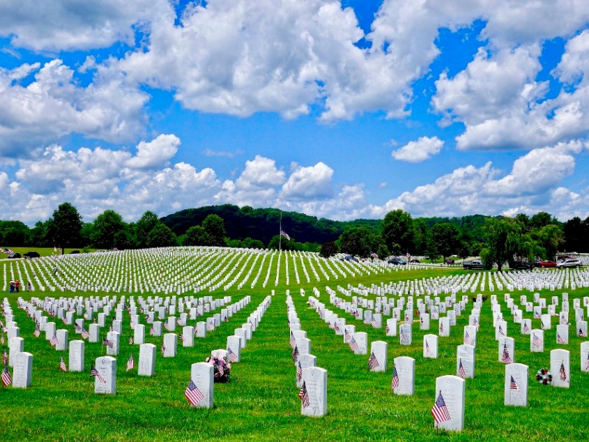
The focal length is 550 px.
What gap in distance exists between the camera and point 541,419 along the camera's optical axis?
8.45 metres

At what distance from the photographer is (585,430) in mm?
7841

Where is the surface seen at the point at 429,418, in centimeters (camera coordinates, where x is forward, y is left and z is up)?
(846, -210, -308)

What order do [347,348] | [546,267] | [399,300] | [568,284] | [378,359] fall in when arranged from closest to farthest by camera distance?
1. [378,359]
2. [347,348]
3. [399,300]
4. [568,284]
5. [546,267]

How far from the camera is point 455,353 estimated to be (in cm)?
1544

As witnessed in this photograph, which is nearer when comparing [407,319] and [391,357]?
[391,357]

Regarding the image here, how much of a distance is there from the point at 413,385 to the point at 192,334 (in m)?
8.97

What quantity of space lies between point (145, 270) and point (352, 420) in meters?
60.9

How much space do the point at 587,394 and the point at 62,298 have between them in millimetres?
29754

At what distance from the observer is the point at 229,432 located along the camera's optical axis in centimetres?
777

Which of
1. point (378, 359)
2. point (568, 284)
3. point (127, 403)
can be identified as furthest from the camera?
point (568, 284)

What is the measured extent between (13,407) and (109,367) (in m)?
1.61

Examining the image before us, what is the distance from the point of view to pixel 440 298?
31404mm

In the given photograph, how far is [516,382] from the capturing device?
9395mm

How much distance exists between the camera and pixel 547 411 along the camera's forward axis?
29.6 feet

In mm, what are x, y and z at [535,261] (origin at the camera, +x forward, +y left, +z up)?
(69224, -30846, -5231)

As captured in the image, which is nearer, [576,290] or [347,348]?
[347,348]

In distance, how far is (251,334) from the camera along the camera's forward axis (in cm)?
1970

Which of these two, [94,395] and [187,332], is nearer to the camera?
[94,395]

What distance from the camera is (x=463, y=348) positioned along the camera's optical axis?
12084 millimetres

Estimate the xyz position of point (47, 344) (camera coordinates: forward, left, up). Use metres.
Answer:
(17.88, 8.02, -4.00)

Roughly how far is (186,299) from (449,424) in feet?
93.0

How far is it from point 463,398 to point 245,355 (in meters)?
8.47
